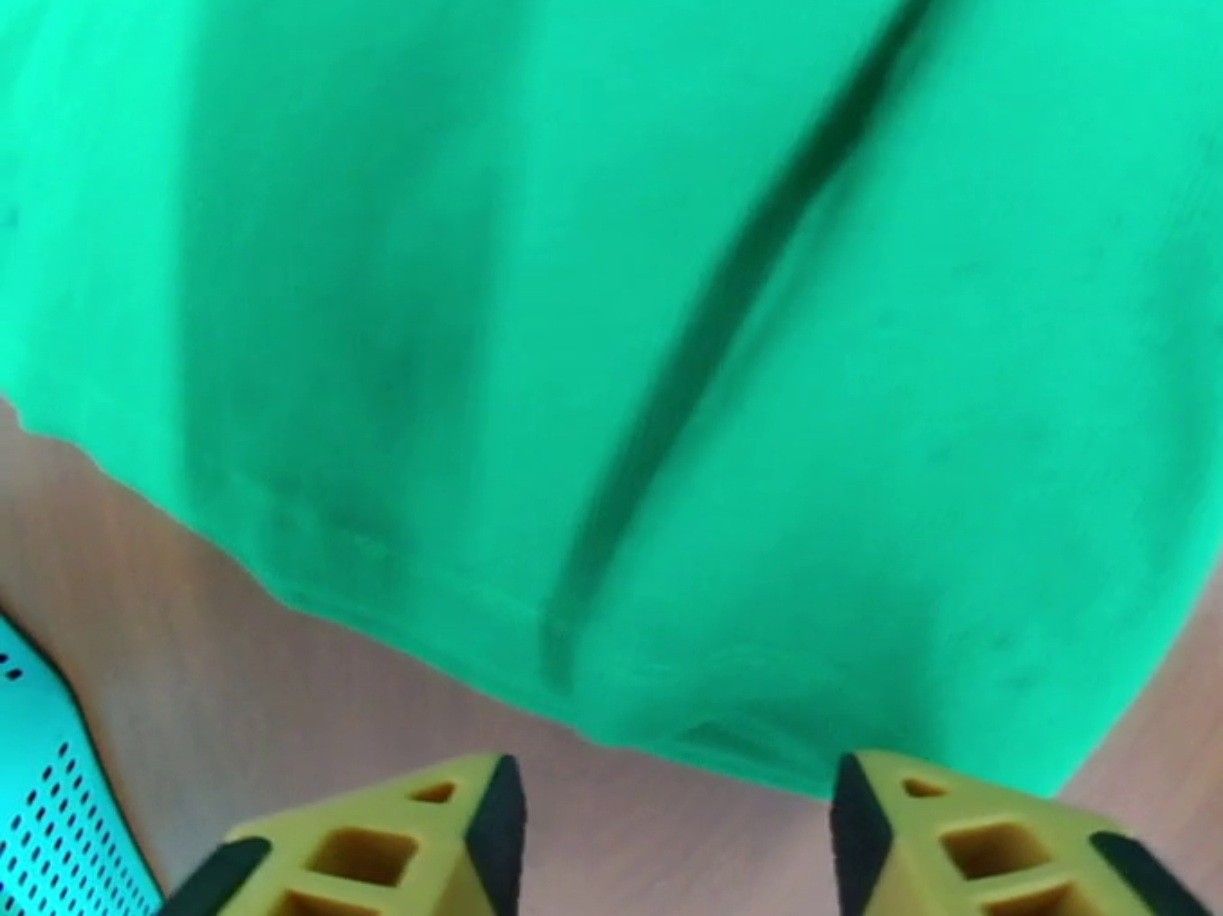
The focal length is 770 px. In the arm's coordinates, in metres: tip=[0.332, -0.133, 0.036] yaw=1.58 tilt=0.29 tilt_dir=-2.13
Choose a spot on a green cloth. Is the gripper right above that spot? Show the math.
Green cloth: pixel (729, 293)
Spot straight below the gripper: (740, 681)
Error right in the picture: about -0.004 m
Error up in the picture: about 0.057 m
Picture right, in the arm's axes = (cos(yaw), sin(yaw)) = (cos(1.58), sin(1.58)) = (-0.009, 1.000)
Picture up, in the arm's axes = (-sin(yaw), cos(yaw)) = (-1.000, -0.009)
Move = error right * picture right + error up * picture up = -0.004 * (-0.009, 1.000) + 0.057 * (-1.000, -0.009) = (-0.057, -0.005) m
New position = tip + move = (0.332, -0.133) + (-0.057, -0.005) = (0.275, -0.138) m
Distance to move = sqrt((-0.057)^2 + (-0.005)^2) = 0.057 m
Lined up (within 0.02 m)? 0.057 >= 0.02, so no
